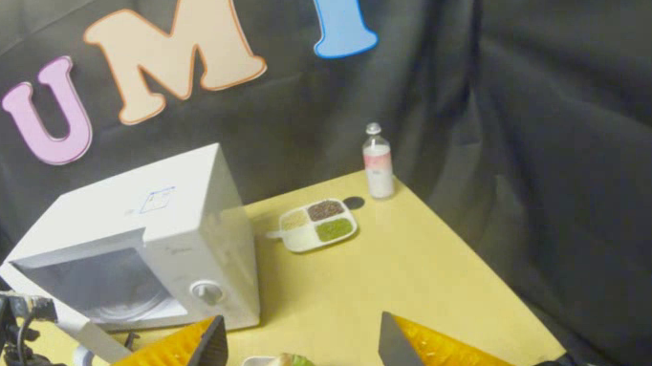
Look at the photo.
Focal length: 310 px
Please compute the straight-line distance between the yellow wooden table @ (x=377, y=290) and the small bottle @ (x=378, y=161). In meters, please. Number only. 0.311
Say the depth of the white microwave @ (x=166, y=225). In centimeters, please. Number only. 33.5
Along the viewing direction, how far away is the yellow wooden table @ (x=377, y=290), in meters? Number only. 0.479
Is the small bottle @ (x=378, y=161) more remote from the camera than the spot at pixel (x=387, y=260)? yes
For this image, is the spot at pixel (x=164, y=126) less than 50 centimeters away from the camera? no
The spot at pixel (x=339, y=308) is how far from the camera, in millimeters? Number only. 461
